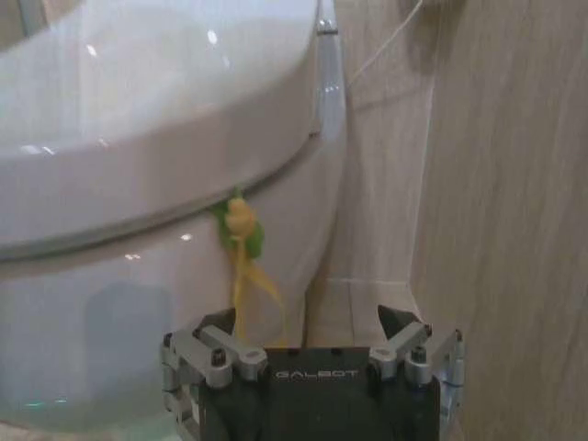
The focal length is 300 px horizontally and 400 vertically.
Question: Pick the farther one: the spot at (532,26) or the spot at (165,157). Answer in a sentence.
Answer: Comparing the spot at (532,26) with the spot at (165,157), the object at greater depth is the spot at (532,26).

Question: The toilet bowl at (138,332) and the spot at (475,327): distance? Report lengths in cm. Answer in a sentence.
Answer: The spot at (475,327) lies at a distance from the toilet bowl at (138,332) of about 50.5 centimetres.

Question: Which sits in front relative to the camera, the toilet bowl at (138,332) or the spot at (475,327)? Answer in a sentence.
Answer: The toilet bowl at (138,332) and the spot at (475,327) differ in depth, and the closer of them is the toilet bowl at (138,332).

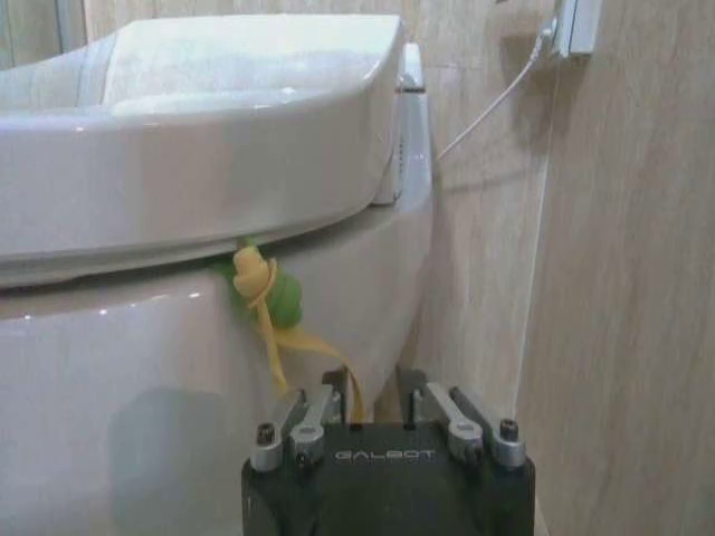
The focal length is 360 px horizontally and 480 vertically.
Question: Pick the farther one: the spot at (426,131) or the spot at (245,122). Answer in a sentence.
Answer: Comparing the spot at (426,131) with the spot at (245,122), the object at greater depth is the spot at (426,131).

Question: The spot at (426,131) and the spot at (667,250): distance? Report lengths in cm. Answer in a sentence.
Answer: The spot at (667,250) lies at a distance from the spot at (426,131) of about 33.4 centimetres.

Question: Which sits in front relative to the camera, the spot at (667,250) or the spot at (96,414)? Answer in a sentence.
Answer: The spot at (667,250) and the spot at (96,414) differ in depth, and the closer of them is the spot at (96,414).

